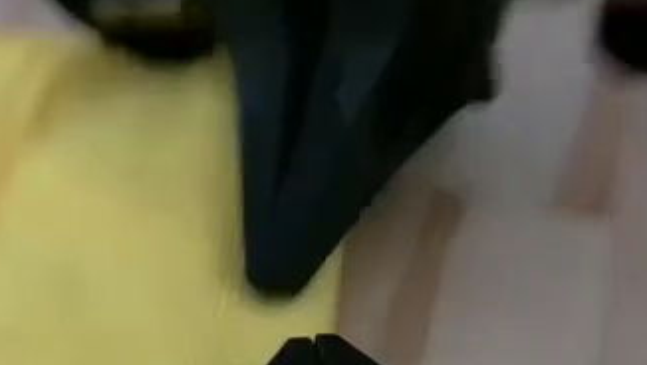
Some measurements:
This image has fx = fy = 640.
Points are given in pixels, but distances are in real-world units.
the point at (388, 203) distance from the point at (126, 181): 76mm
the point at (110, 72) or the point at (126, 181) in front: the point at (126, 181)
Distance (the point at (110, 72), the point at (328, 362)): 160mm
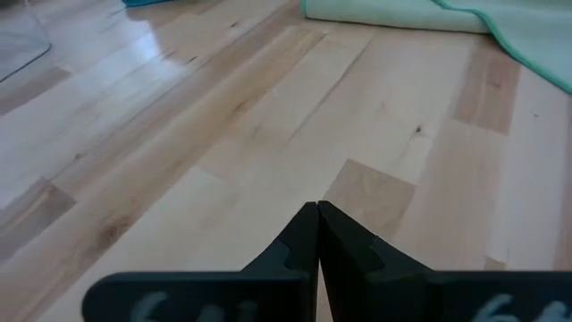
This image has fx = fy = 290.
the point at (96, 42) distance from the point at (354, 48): 273mm
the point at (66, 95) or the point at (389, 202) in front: the point at (389, 202)
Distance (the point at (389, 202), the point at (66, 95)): 277mm
